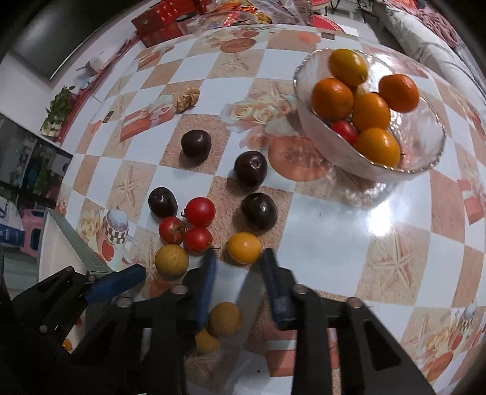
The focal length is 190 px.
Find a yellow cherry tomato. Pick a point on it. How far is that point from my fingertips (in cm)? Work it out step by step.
Where the fingertips would meet: at (240, 259), depth ≈ 12.9 cm
Yellow cherry tomato: at (244, 248), depth ≈ 11.7 cm
Forward = object depth - fingertip depth = 11.7 - 12.9 = -1.2 cm
Right of the fingertips ≈ 0.2 cm
Down from the fingertips ≈ -1.1 cm
Straight-line distance = sqrt(forward^2 + right^2 + down^2) = sqrt((-1.2)^2 + 0.2^2 + (-1.1)^2) = 1.6 cm
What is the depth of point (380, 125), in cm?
10.0
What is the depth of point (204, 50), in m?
0.211
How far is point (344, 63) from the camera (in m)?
0.096
